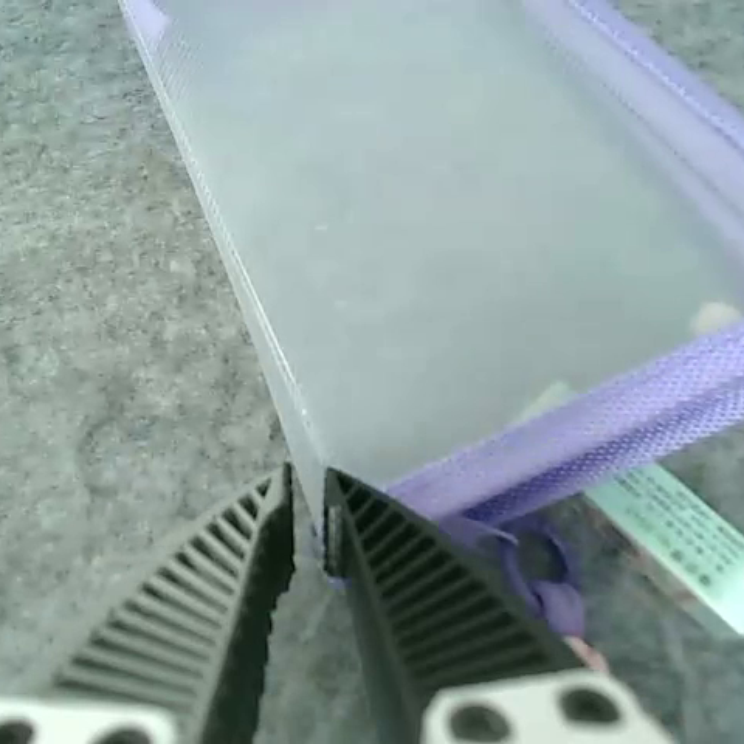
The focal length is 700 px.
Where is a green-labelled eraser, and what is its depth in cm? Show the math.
Pixel: (685, 543)
Opposite edges: (651, 581), (713, 510)
Apparent size = √((713 − 651)² + (581 − 510)²) = 94 px
Real size ≈ 2.0 cm
Depth = focal length × real size ÷ apparent size = 700 × 2.0 ÷ 94 = 14.9 cm
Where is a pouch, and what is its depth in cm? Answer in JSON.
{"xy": [476, 233], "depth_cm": 19.3}
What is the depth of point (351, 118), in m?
0.215
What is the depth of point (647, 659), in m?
0.147
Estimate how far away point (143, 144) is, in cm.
21.5
